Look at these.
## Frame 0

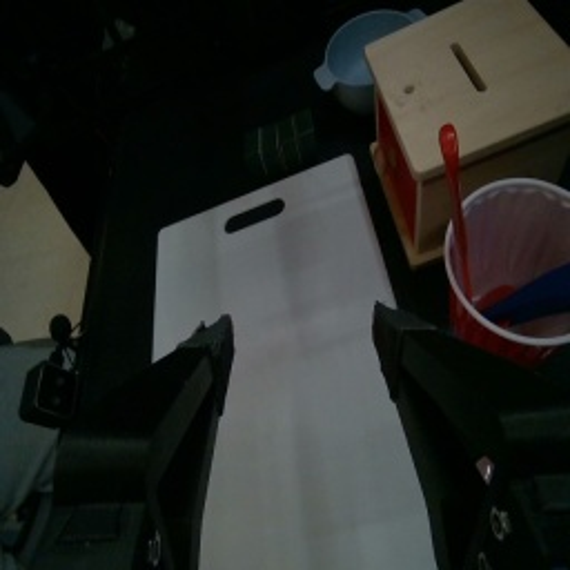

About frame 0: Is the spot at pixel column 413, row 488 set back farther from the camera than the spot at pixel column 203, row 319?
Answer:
No.
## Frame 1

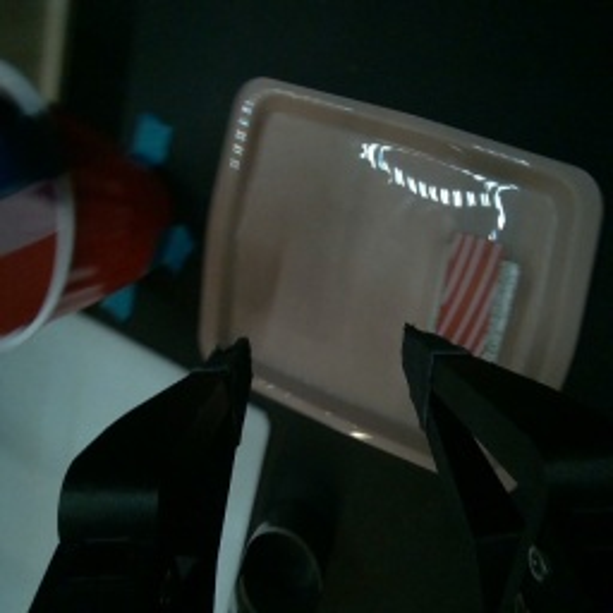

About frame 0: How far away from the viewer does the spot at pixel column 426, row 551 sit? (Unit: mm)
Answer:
252
